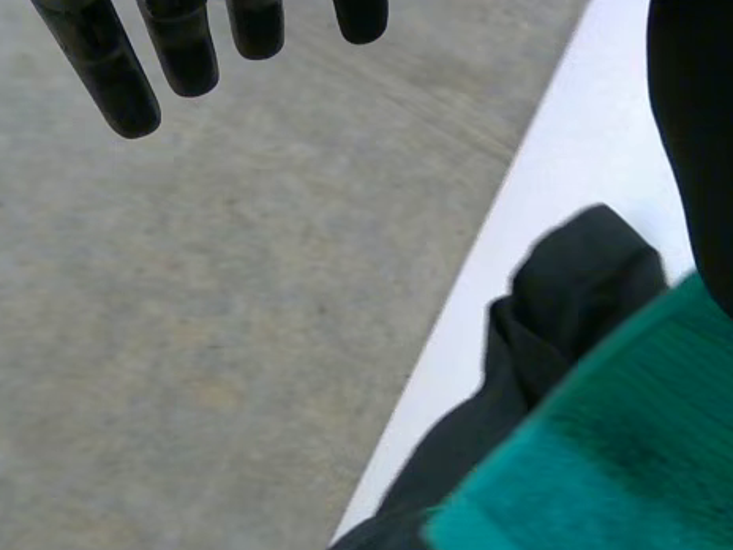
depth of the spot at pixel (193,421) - 53 cm
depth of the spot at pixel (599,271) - 30 cm
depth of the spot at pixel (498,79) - 58 cm
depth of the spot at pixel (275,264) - 54 cm
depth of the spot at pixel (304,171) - 54 cm
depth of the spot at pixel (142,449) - 53 cm
